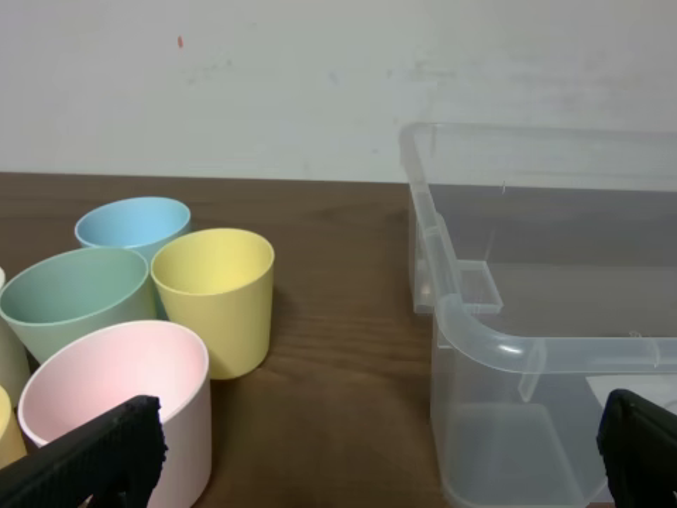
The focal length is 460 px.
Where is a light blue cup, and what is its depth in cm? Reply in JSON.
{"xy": [138, 223], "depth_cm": 35.9}
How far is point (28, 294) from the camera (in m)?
0.270
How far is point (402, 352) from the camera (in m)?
0.346
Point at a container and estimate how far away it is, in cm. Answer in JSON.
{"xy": [615, 258], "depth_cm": 45.2}
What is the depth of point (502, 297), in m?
0.405
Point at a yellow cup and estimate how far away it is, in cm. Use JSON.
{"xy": [210, 268], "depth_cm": 33.1}
